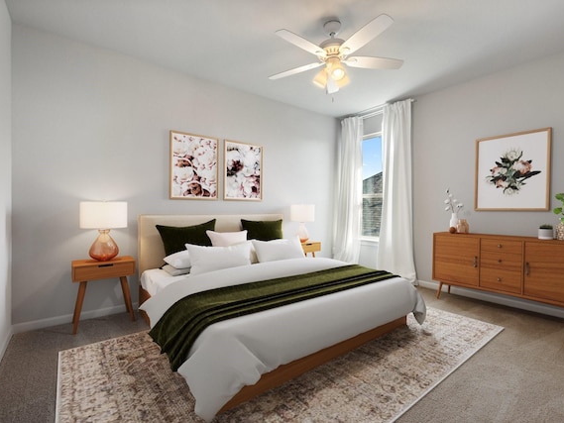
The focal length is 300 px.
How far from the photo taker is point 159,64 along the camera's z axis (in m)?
3.56

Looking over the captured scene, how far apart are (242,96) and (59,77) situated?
2065 mm

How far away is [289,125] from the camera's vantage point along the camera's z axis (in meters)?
4.84

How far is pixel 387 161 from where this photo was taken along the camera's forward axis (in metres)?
4.65

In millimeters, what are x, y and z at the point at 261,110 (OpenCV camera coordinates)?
(-303, -1493, 4488)

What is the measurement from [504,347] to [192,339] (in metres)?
2.48

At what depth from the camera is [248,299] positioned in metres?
2.12

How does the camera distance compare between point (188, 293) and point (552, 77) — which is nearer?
point (188, 293)

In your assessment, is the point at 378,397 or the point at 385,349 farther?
the point at 385,349

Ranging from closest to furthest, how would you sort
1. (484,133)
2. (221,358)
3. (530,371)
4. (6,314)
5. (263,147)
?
(221,358) < (530,371) < (6,314) < (484,133) < (263,147)

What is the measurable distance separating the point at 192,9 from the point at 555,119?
3764mm

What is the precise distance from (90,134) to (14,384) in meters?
2.24

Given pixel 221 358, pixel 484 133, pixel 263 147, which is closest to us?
pixel 221 358

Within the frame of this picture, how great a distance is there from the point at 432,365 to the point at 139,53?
13.2 ft

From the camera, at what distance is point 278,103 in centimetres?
468

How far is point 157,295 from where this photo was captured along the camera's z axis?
246cm

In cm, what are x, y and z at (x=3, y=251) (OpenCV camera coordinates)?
(-221, 31, 249)

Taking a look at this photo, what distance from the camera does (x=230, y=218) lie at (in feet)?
13.2

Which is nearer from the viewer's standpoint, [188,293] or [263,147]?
[188,293]

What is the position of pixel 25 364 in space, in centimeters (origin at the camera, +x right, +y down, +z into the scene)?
(-186, 111, 227)

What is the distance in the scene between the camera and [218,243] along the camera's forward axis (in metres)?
3.45

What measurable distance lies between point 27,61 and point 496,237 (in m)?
4.99

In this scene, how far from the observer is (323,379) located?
201 centimetres
